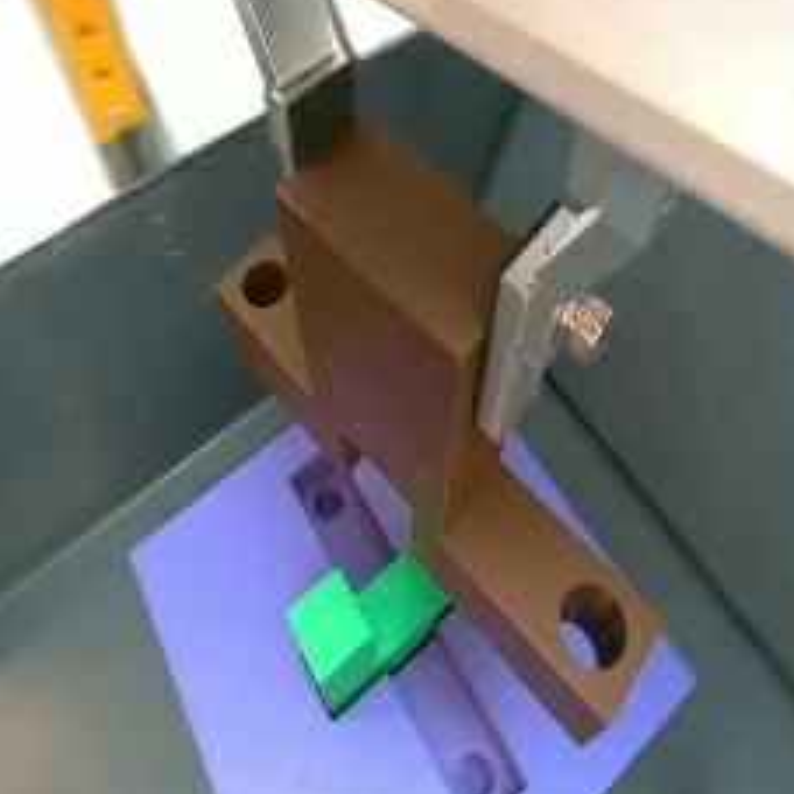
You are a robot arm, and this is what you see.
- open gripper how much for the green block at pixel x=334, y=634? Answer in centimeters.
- 3.0 cm.
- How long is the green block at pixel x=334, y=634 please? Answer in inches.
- 2.2 in.
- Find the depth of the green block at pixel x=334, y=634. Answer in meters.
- 0.249 m.
